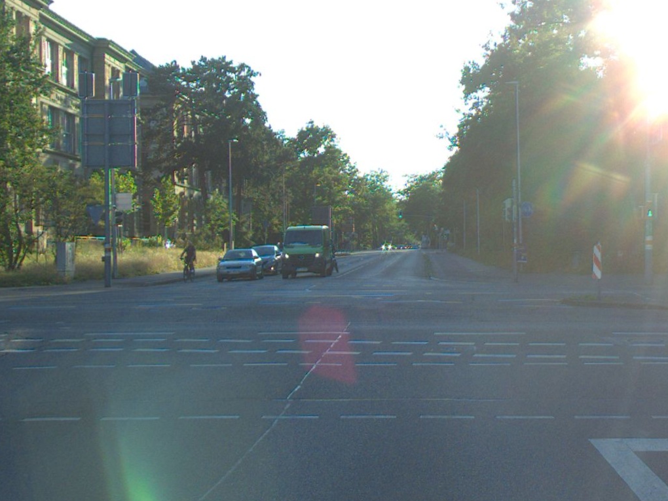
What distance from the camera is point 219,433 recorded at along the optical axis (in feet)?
28.5

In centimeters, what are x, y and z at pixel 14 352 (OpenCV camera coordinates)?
(-469, 143, 1631)

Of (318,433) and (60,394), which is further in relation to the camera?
(60,394)

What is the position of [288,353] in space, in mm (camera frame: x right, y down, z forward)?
(-621, 1366, 14796)

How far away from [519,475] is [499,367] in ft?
19.7

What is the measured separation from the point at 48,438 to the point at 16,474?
55.0 inches

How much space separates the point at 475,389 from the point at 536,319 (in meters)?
9.78

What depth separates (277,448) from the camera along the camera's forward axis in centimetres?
797

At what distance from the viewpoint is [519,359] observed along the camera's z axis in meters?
13.6

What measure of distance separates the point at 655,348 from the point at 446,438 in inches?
289

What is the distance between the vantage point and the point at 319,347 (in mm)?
15685

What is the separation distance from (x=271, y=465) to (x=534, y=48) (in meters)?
46.3

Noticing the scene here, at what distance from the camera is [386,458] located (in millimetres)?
7657

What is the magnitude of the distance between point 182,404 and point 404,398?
2135 millimetres

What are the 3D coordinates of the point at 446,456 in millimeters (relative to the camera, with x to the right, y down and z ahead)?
(811, 1413, 7582)

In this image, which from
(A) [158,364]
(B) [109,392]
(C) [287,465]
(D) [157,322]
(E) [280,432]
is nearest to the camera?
(C) [287,465]

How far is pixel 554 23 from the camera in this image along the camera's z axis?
52018 mm

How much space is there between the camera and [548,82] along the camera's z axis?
1989 inches

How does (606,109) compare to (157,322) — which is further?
(606,109)

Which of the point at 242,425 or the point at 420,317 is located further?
the point at 420,317

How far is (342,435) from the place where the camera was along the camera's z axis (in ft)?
27.8

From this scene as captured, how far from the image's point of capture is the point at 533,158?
5375cm

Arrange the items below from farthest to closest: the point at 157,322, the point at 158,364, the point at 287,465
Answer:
the point at 157,322 → the point at 158,364 → the point at 287,465
